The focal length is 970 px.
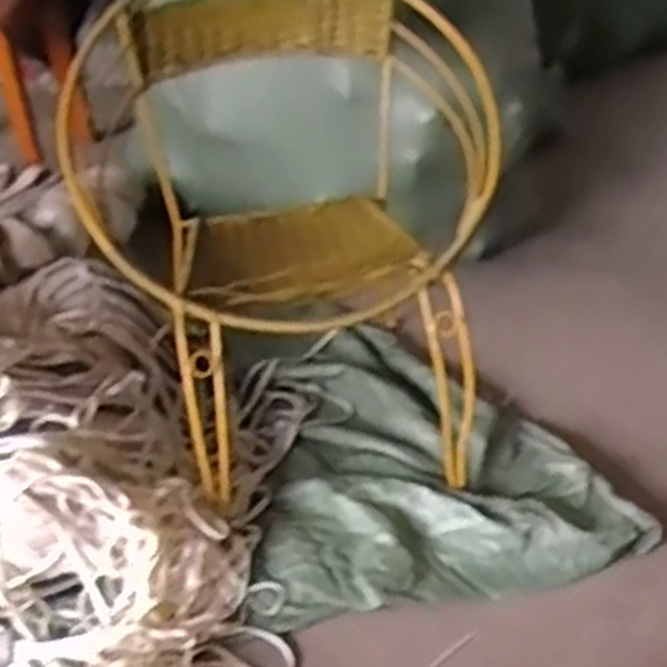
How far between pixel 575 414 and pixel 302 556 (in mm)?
437

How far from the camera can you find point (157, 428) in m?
1.170

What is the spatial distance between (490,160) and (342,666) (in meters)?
0.631

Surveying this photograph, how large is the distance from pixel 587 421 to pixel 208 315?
57.1 centimetres

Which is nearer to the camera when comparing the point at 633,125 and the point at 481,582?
the point at 481,582

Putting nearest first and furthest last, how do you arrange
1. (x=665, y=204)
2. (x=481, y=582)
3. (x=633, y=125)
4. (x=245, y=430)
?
1. (x=481, y=582)
2. (x=245, y=430)
3. (x=665, y=204)
4. (x=633, y=125)

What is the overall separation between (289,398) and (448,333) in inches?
12.64

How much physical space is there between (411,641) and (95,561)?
0.360 metres

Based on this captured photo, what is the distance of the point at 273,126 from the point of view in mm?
1465

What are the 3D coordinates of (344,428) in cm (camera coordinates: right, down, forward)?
(1.6, 13.4, 137.3)

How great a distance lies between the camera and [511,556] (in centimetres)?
116.5

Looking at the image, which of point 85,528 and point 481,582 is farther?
point 481,582

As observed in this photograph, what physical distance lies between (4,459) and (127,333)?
0.305 meters

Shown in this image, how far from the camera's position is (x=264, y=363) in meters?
1.377

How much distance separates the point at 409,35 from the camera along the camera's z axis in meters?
1.224

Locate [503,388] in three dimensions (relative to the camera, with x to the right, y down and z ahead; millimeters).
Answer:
(240, 78, 1365)

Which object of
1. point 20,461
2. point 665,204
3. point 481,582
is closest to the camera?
point 20,461

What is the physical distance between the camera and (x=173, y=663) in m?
1.046

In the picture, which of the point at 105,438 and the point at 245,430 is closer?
the point at 105,438

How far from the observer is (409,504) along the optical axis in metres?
1.203

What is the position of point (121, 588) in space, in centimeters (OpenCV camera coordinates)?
(-23.2, 28.0, 107.5)

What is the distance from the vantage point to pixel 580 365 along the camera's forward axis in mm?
1413

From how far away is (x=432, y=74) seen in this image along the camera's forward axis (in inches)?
49.25
